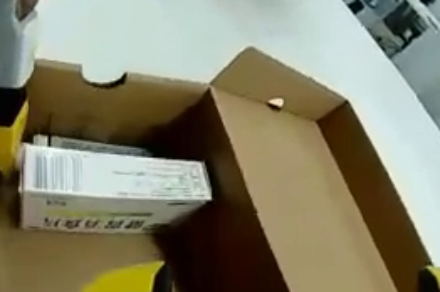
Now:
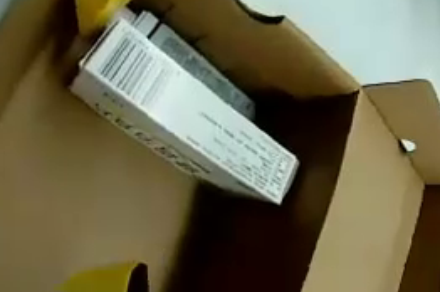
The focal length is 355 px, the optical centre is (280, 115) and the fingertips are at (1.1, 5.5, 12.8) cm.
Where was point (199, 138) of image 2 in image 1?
[125, 189]
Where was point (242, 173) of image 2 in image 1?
[169, 193]
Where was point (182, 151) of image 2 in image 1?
[122, 210]
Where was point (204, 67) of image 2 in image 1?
[96, 146]
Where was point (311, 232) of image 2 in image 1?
[245, 203]
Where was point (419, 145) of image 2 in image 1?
[285, 97]
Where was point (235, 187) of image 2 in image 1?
[173, 210]
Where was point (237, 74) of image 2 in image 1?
[120, 135]
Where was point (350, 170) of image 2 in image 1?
[240, 146]
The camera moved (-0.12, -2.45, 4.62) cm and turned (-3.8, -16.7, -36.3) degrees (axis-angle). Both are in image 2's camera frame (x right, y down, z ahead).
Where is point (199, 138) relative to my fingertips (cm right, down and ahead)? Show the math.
Match in image 1: (125, 189)
Lens distortion: too large to triangulate
Depth ≈ 15.4 cm
Right of the camera = (x - centre x) * depth / focal length = (199 - 280) * 15.4 / 355 = -3.5 cm
Down from the camera = (y - centre y) * depth / focal length = (138 - 115) * 15.4 / 355 = 1.0 cm
Offset = (right, down, depth) - fingertips = (-3.5, 1.0, 15.4) - (1.1, 5.5, 12.8) = (-4.6, -4.5, 2.6) cm
Would closing now pinch that exact spot? no
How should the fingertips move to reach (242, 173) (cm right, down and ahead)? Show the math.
Match in image 1: (169, 193)
Lens distortion: small
With the camera's turn undone = (169, 193) rotated by (3.8, 16.7, 36.3) degrees = (254, 121)
Parallax in y = 121 - 173 = -52 px
Pixels from centre = 121 - 115 = 6 px
Depth = (focal length * move down - pixels from centre * move ahead) / parallax = (355 * (-2.45) - 6 * 4.62) / (-52) = (-869.75 - 27.72) / (-52) = -897.47 / (-52) = 17.3 cm
Right of the camera = (x - centre x) * depth / focal length = (242 - 280) * 17.3 / 355 = -1.9 cm
Down from the camera = (y - centre y) * depth / focal length = (173 - 115) * 17.3 / 355 = 2.8 cm
Offset = (right, down, depth) - fingertips = (-1.9, 2.8, 17.3) - (1.1, 5.5, 12.8) = (-3.0, -2.7, 4.5) cm
Would closing now pinch that exact spot? no
